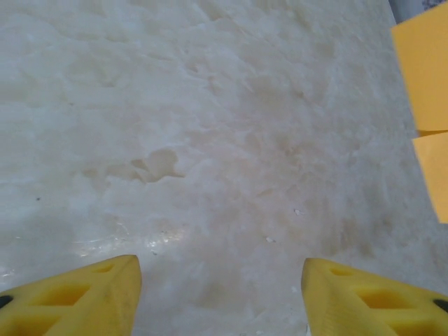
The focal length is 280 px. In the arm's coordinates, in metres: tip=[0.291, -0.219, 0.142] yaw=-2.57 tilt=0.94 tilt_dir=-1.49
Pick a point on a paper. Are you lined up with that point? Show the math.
Paper: at (429, 77)
Where the gripper would land if it went straight down: (124, 268)
Gap right in the picture ≈ 0.192 m
Gap up in the picture ≈ 0.151 m
Picture right, in the arm's axes = (cos(yaw), sin(yaw)) = (cos(-2.57), sin(-2.57)) = (-0.841, -0.541)
Picture up, in the arm's axes = (-sin(yaw), cos(yaw)) = (0.541, -0.841)
Move = gap right × picture right + gap up × picture up = 0.192 × (-0.841, -0.541) + 0.151 × (0.541, -0.841) = (-0.080, -0.231) m
New position = tip + move = (0.291, -0.219) + (-0.080, -0.231) = (0.211, -0.450) m
Distance to move = √((-0.080)² + (-0.231)²) = 0.244 m
Lined up (within 0.02 m)? 0.244 ≥ 0.02, so no
